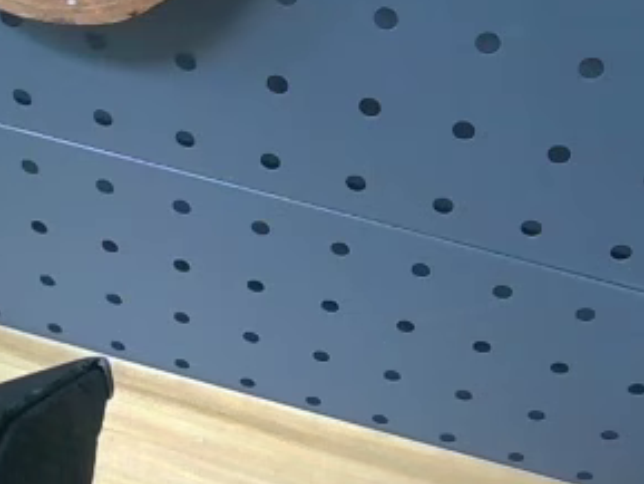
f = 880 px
The spot at pixel 99,132 appears at a camera distance of 253 millimetres.
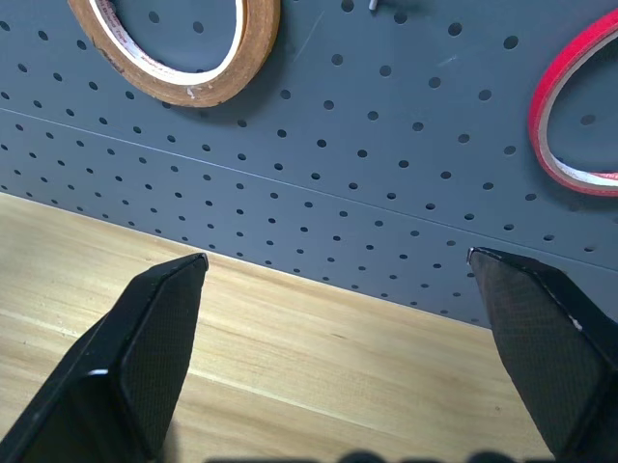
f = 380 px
The spot at pixel 361,108 appears at a camera distance of 200 millimetres.
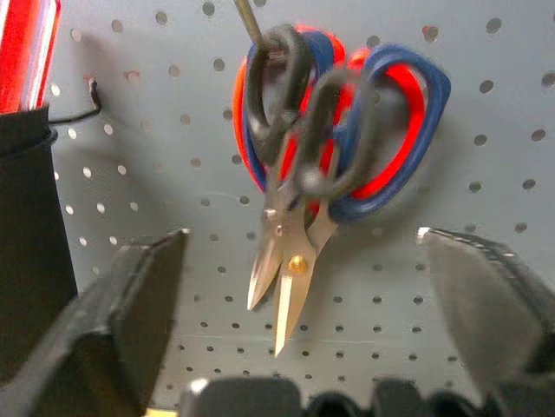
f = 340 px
The spot at pixel 542,115 appears at a camera distance of 151 millimetres.
